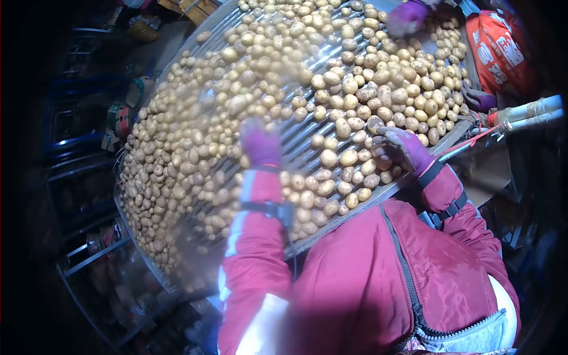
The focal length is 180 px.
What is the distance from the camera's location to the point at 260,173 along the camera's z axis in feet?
1.296

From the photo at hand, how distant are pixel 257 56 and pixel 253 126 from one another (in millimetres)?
246

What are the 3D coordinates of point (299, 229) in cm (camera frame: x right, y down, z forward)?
(1.7, 15.0, 56.3)

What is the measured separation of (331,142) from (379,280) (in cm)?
39.1

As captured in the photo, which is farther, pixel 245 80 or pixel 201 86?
pixel 201 86

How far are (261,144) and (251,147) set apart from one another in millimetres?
37

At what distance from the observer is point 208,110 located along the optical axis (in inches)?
22.97

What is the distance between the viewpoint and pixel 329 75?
43.0cm

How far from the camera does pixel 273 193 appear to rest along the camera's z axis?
0.396 metres

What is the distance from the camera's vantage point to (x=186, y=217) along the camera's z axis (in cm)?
69.8

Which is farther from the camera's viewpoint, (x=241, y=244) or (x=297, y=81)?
(x=297, y=81)

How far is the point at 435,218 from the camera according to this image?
0.292m

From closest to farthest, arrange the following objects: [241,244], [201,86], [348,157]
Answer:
[241,244], [348,157], [201,86]

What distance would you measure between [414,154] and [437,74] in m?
0.332

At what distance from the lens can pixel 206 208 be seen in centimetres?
66.9

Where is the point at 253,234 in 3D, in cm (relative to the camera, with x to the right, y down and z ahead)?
(-7.9, 10.2, 34.0)

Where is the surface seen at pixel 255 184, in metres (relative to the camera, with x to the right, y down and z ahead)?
(-0.083, 0.006, 0.384)

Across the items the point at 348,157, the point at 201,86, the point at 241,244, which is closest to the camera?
the point at 241,244

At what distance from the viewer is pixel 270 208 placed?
39.6 centimetres

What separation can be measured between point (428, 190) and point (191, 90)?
799 mm

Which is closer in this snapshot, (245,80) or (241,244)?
(241,244)

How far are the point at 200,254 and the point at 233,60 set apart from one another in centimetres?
82.7

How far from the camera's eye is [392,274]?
168 millimetres
